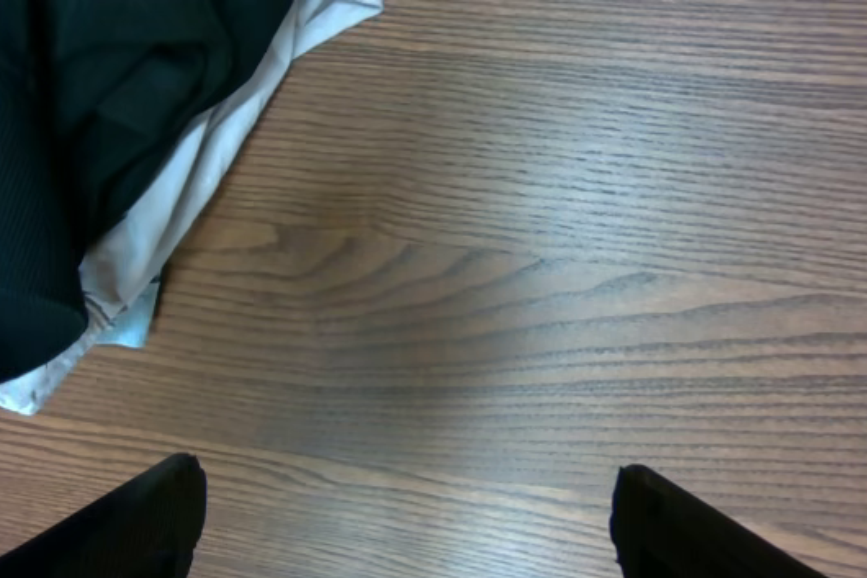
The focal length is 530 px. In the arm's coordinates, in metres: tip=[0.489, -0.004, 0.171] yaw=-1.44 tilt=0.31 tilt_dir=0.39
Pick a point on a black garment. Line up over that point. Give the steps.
Black garment: pixel (48, 90)
Where the gripper would land: (440, 310)
Offset right in the image ≈ -0.111 m
Offset up in the image ≈ 0.082 m
Image right, in the arm's axes = (cos(yaw), sin(yaw)) = (cos(-1.44), sin(-1.44)) = (0.130, -0.991)
Image up, in the arm's axes = (-sin(yaw), cos(yaw)) = (0.991, 0.130)
Move = offset right × image right + offset up × image up = -0.111 × (0.130, -0.991) + 0.082 × (0.991, 0.130) = (0.067, 0.121) m
Goal = tip + move = (0.489, -0.004) + (0.067, 0.121) = (0.556, 0.117) m
Distance to move = √(0.067² + 0.121²) = 0.138 m
Lined up already (within 0.02 m)? 0.138 ≥ 0.02, so no
